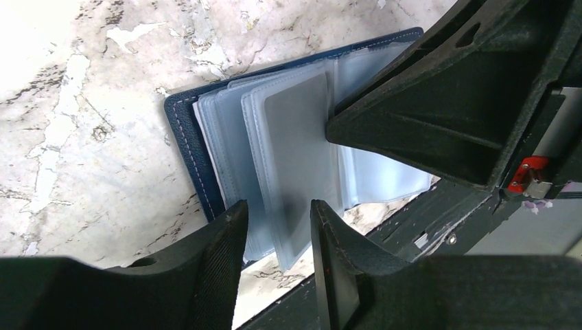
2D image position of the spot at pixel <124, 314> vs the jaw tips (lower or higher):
lower
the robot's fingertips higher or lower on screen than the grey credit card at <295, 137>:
lower
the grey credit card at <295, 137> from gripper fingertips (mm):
35
